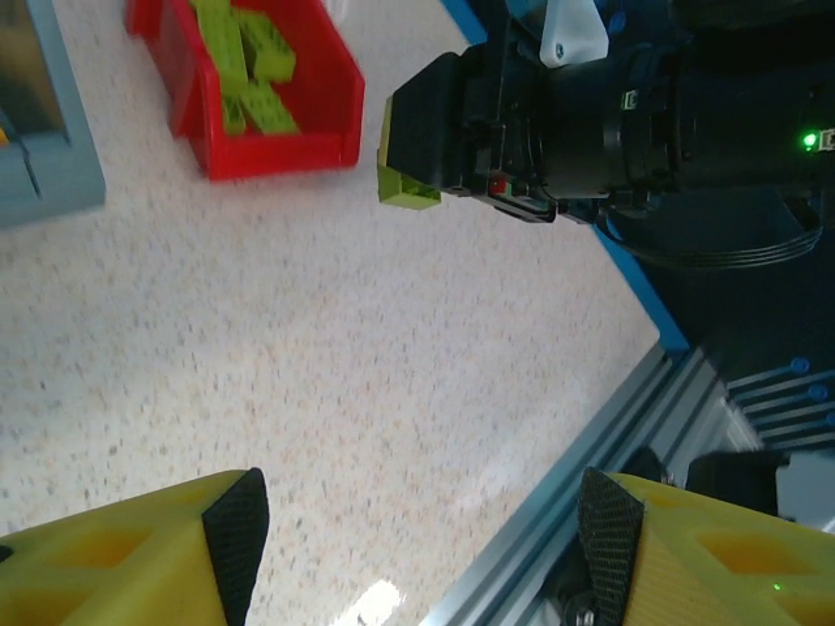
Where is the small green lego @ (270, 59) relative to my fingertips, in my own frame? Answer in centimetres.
12.0 cm to the left, 7.0 cm up, 36.1 cm forward.
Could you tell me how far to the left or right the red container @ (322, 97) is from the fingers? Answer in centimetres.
8.2 cm to the left.
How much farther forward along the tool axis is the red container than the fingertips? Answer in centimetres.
36.3 cm.
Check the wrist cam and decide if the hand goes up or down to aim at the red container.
Up.
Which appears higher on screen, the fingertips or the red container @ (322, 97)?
The red container @ (322, 97).
